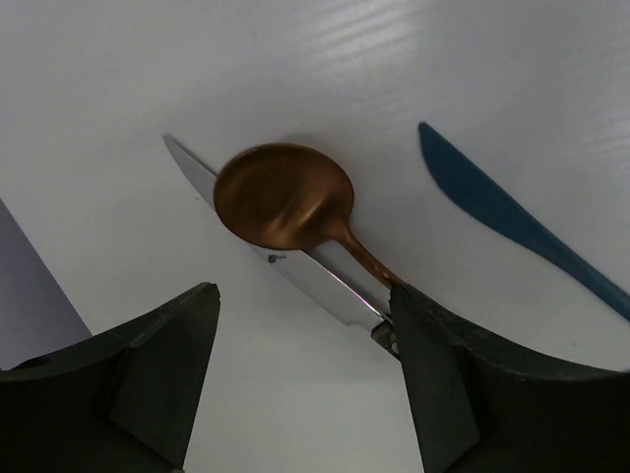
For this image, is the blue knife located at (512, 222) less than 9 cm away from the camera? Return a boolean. false
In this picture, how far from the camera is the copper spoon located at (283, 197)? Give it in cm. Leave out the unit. 13
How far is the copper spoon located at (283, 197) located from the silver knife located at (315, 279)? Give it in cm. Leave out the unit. 5
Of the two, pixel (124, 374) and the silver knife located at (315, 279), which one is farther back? silver knife located at (315, 279)
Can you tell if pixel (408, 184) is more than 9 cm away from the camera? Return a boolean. true
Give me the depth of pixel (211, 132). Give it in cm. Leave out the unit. 15
